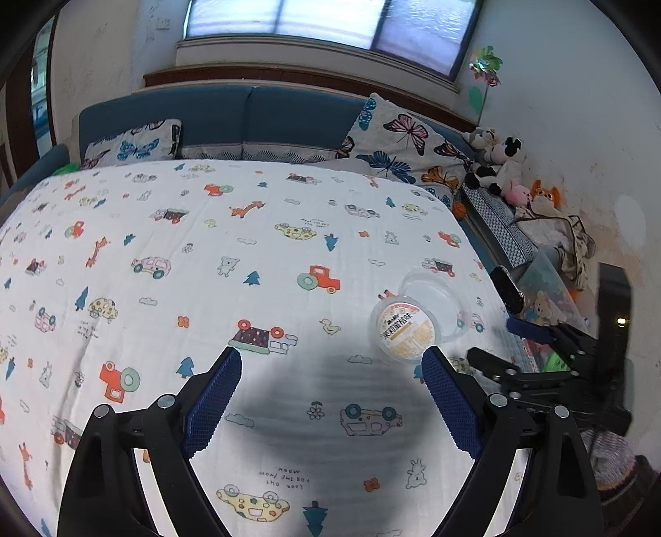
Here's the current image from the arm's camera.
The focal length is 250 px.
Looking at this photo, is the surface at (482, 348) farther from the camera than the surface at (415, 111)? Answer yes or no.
no
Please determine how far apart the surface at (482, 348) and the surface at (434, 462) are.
Approximately 15 cm.
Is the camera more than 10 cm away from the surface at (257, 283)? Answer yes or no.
yes
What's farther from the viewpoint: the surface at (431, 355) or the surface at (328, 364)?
the surface at (328, 364)
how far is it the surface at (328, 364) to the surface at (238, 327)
About 8 cm.
